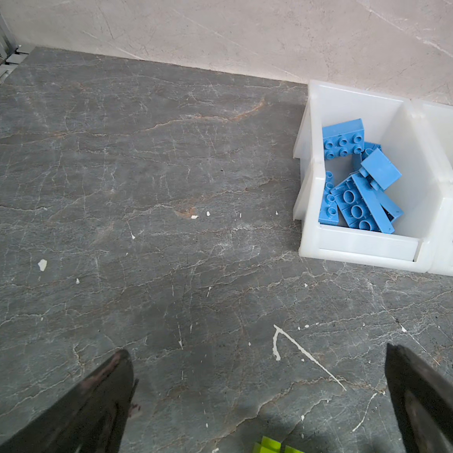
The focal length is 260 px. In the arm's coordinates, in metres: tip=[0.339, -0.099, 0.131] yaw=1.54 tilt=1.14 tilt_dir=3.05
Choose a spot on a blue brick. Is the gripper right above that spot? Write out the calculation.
Blue brick: at (345, 134)
Going straight down, the gripper lands at: (238, 405)
Error right in the picture ~ 0.104 m
Error up in the picture ~ 0.235 m
Picture right, in the arm's axes = (cos(yaw), sin(yaw)) = (cos(1.54), sin(1.54)) = (0.031, 1.000)
Picture up, in the arm's axes = (-sin(yaw), cos(yaw)) = (-1.000, 0.031)
Move = error right * picture right + error up * picture up = 0.104 * (0.031, 1.000) + 0.235 * (-1.000, 0.031) = (-0.232, 0.111) m
New position = tip + move = (0.339, -0.099) + (-0.232, 0.111) = (0.107, 0.012) m
Length of the move = sqrt((-0.232)**2 + 0.111**2) = 0.257 m
Lined up (within 0.02 m)? 0.257 >= 0.02, so no
